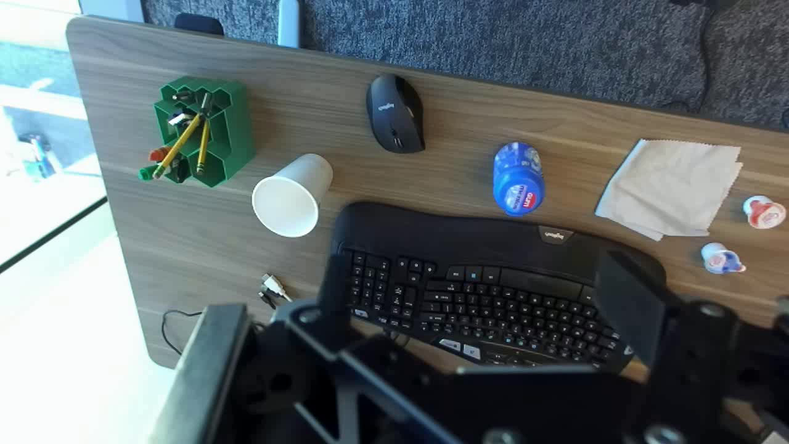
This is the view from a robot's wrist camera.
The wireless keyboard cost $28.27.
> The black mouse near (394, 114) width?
6.9 cm wide.
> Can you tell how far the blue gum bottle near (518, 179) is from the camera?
Around 49.4 cm.
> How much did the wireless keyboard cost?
The wireless keyboard cost $28.27.
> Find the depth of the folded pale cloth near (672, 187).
That's 55.1 cm.
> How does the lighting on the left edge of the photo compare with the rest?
The left edge is very bright and washed out compared with the rest of the photo.
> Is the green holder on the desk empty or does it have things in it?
The green holder has pencils and other items in it.
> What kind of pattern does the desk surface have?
The desk has a streaky brown wood-grain pattern.
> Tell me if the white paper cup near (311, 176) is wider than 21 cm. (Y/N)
N.
